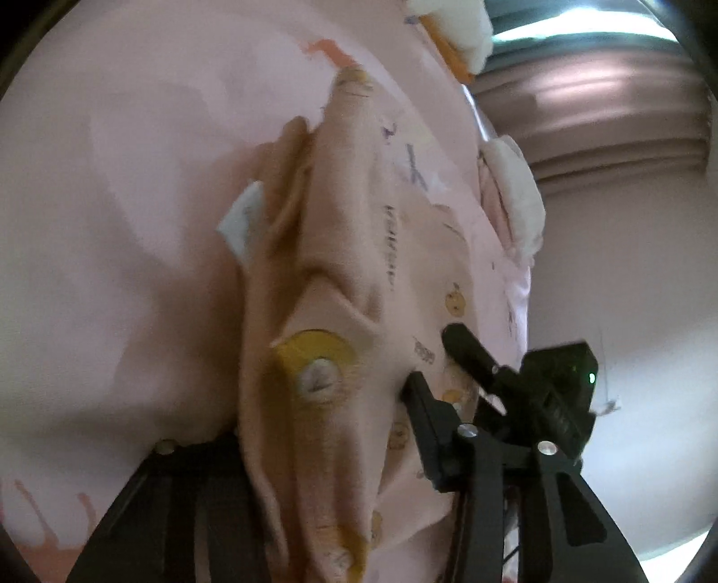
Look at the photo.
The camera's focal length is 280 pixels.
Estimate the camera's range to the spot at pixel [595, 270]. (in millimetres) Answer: About 995 mm from the camera.
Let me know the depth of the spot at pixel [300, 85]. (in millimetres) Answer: Roughly 137 mm.
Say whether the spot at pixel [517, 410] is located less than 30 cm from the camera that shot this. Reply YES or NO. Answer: YES.
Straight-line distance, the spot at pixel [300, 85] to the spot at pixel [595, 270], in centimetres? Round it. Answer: That's roughly 148 cm.
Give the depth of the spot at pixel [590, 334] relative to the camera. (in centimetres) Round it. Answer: Somewhere near 95 cm.
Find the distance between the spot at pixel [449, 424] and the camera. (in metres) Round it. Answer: Approximately 0.08 m.
